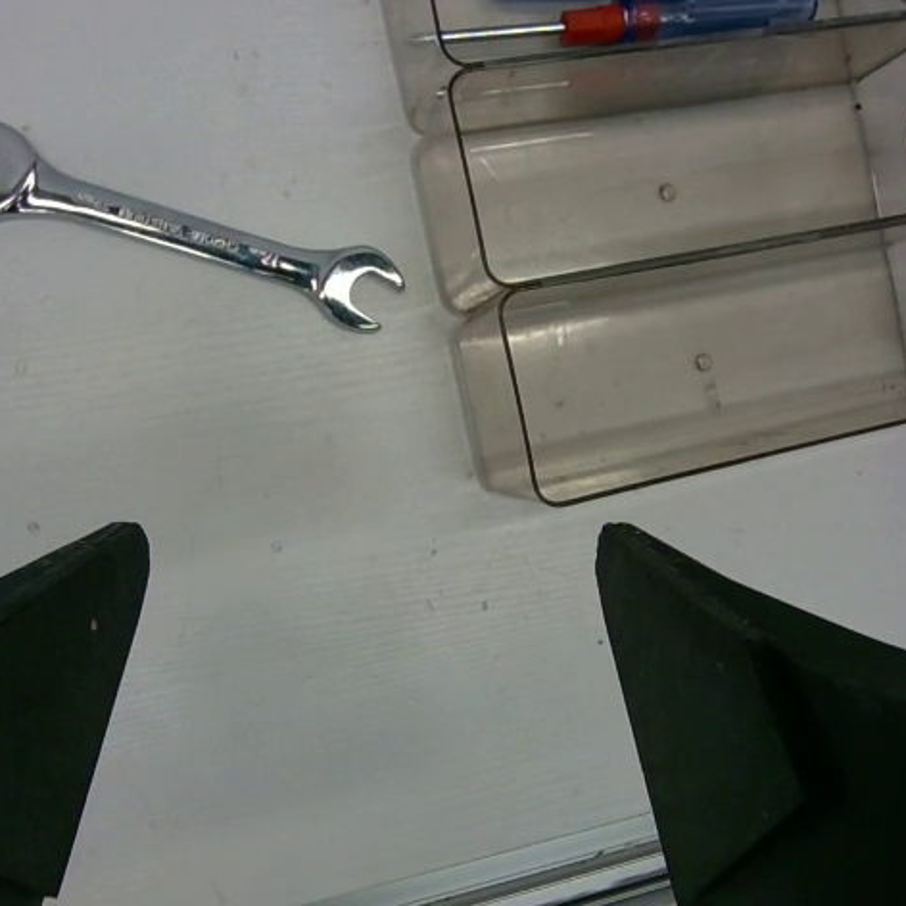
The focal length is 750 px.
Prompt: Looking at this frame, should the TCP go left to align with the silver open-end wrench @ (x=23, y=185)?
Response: yes

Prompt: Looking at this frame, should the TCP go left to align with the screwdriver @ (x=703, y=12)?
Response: no

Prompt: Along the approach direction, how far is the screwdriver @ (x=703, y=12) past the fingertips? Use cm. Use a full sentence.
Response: The along-axis distance from the fingertips to the screwdriver @ (x=703, y=12) works out to 26.7 cm.

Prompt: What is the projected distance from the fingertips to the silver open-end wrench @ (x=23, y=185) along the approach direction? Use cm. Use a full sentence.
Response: Along where the gripper points, the separation between its tips and the silver open-end wrench @ (x=23, y=185) is 17.6 cm.

